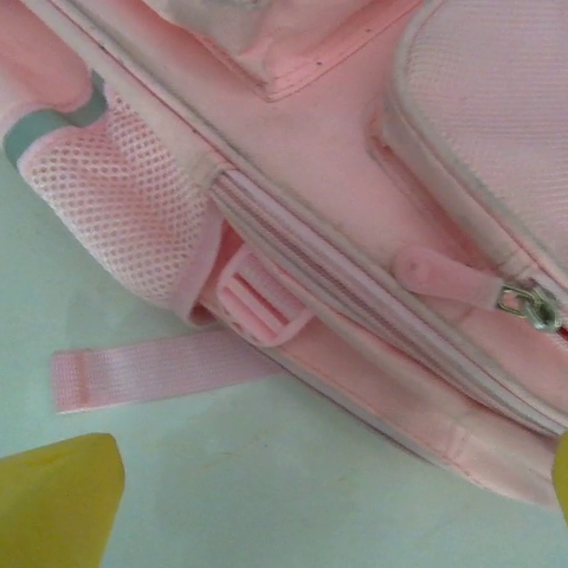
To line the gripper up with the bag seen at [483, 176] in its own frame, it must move 1.7 in up.
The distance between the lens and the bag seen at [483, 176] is 5.1 in.
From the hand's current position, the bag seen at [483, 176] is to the right.
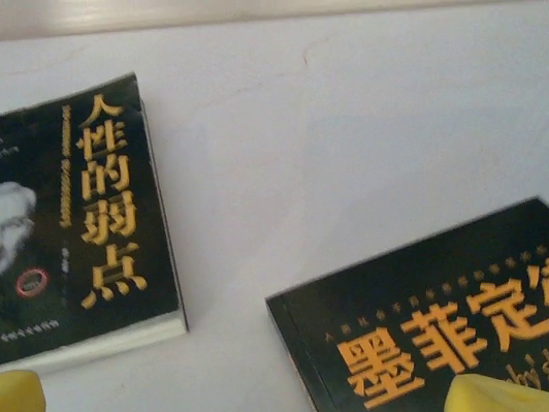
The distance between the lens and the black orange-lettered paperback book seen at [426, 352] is 6.4 in.
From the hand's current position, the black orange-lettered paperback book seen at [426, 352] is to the right.
